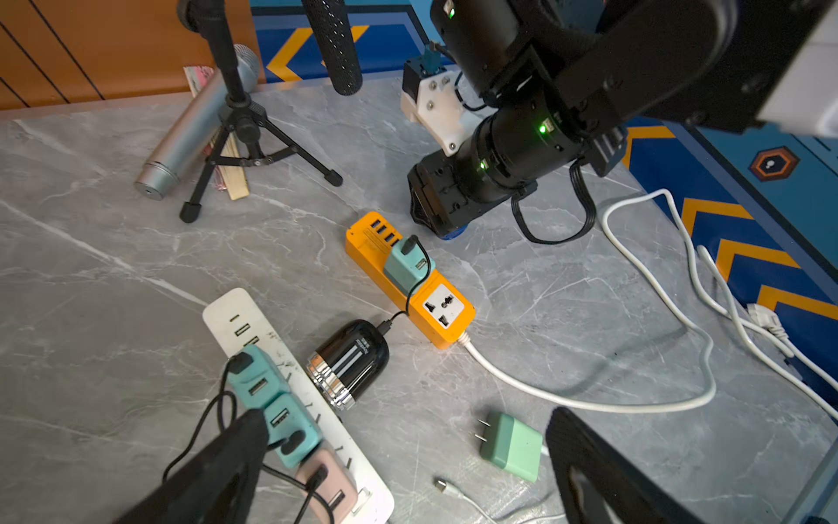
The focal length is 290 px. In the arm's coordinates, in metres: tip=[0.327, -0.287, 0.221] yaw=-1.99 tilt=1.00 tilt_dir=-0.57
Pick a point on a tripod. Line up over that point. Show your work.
Tripod: pixel (245, 122)
Where the gripper would land: (359, 430)
Error right in the image ~ -0.135 m
Error up in the image ~ 0.242 m
Image right, in the arm's axes = (cos(yaw), sin(yaw)) = (cos(-1.99), sin(-1.99)) = (-0.407, -0.913)
Image up, in the arm's axes = (-sin(yaw), cos(yaw)) = (0.913, -0.407)
Move = error right * image right + error up * image up = -0.135 * (-0.407, -0.913) + 0.242 * (0.913, -0.407) = (0.276, 0.025) m
New position = tip + move = (0.327, -0.287) + (0.276, 0.025) = (0.603, -0.262) m
Distance to move = sqrt(0.276**2 + 0.025**2) = 0.277 m
Lined up before the move (within 0.02 m)? 0.277 >= 0.02, so no
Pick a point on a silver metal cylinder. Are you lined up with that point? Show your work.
Silver metal cylinder: pixel (193, 129)
Where the gripper would land: (359, 430)
Error right in the image ~ -0.208 m
Error up in the image ~ 0.272 m
Image right, in the arm's axes = (cos(yaw), sin(yaw)) = (cos(-1.99), sin(-1.99)) = (-0.407, -0.913)
Image up, in the arm's axes = (-sin(yaw), cos(yaw)) = (0.913, -0.407)
Move = error right * image right + error up * image up = -0.208 * (-0.407, -0.913) + 0.272 * (0.913, -0.407) = (0.333, 0.079) m
New position = tip + move = (0.327, -0.287) + (0.333, 0.079) = (0.660, -0.208) m
Distance to move = sqrt(0.333**2 + 0.079**2) = 0.342 m
Lined up (within 0.02 m)? 0.342 >= 0.02, so no
